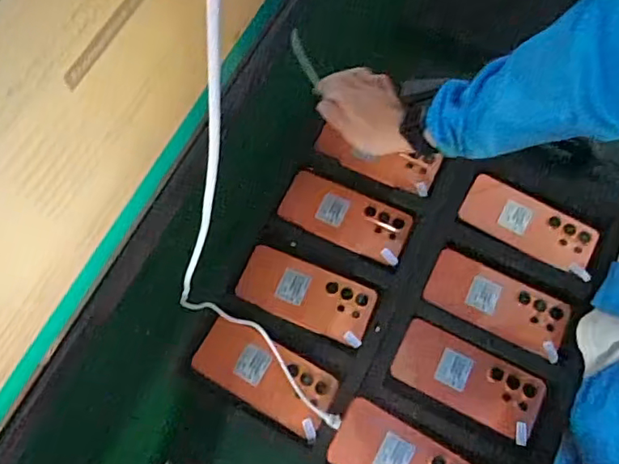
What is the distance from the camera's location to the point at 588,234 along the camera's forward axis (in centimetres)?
72.7

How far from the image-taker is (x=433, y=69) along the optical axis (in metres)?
1.097

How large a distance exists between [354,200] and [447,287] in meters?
0.168

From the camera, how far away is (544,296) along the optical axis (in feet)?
2.326

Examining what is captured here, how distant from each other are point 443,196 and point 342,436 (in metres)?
0.339

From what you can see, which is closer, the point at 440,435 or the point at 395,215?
the point at 440,435

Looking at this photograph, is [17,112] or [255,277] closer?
[17,112]

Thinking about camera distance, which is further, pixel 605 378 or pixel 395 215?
pixel 395 215

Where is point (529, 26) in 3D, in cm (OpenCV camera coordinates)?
(40.4, -38.0, 101.7)

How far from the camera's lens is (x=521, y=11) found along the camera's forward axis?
0.995 metres

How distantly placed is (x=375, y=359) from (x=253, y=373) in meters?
0.151

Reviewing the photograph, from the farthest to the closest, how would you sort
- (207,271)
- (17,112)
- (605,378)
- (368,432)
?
(207,271)
(368,432)
(605,378)
(17,112)

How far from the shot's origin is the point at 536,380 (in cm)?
66.9

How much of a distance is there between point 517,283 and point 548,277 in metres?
0.038

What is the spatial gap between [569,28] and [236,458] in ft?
1.858

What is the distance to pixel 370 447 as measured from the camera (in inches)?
24.97

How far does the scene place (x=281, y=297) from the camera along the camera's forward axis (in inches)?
27.94

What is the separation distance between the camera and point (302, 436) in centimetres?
64.7

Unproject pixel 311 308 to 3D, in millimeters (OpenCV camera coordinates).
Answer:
(3, 98, 705)

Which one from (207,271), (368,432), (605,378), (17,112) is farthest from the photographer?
(207,271)

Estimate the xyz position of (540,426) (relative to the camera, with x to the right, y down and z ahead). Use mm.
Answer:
(267, 225, 655)

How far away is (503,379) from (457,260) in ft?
0.505

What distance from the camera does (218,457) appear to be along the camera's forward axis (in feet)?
2.152
